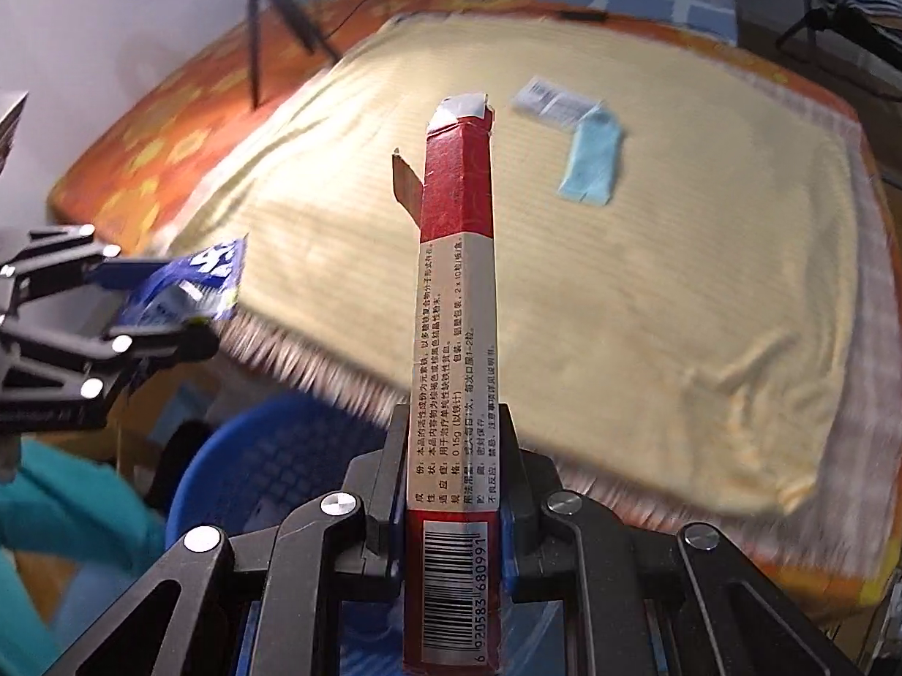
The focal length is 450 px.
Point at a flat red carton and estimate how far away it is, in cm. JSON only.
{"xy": [456, 373], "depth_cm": 9.0}
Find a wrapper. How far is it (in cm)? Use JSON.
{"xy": [189, 285], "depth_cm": 17.6}
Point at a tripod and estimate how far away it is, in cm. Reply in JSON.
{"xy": [254, 31], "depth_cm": 44.4}
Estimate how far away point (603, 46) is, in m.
0.441
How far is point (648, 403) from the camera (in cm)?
23.4
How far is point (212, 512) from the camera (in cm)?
31.6
